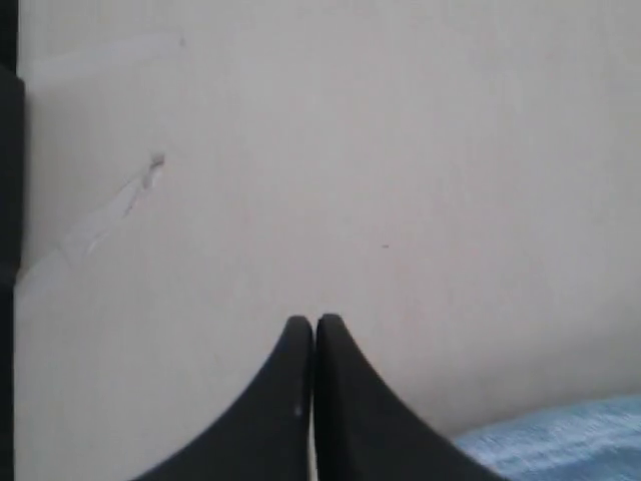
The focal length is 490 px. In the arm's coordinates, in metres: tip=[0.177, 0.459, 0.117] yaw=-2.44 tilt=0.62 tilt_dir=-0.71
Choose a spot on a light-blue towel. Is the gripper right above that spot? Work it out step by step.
Light-blue towel: at (588, 441)
Spot straight below the gripper: (340, 350)
Error right in the image ~ 0.104 m
Error up in the image ~ -0.036 m
Image right, in the arm's axes = (cos(yaw), sin(yaw)) = (cos(-2.44), sin(-2.44)) = (-0.764, -0.645)
Image up, in the arm's axes = (-sin(yaw), cos(yaw)) = (0.645, -0.764)
Move = error right * image right + error up * image up = 0.104 * (-0.764, -0.645) + (-0.036) * (0.645, -0.764) = (-0.103, -0.040) m
Goal = tip + move = (0.177, 0.459) + (-0.103, -0.040) = (0.074, 0.419) m
Distance to move = sqrt((-0.103)**2 + (-0.040)**2) = 0.110 m
Lined up (within 0.02 m)? 0.110 >= 0.02, so no
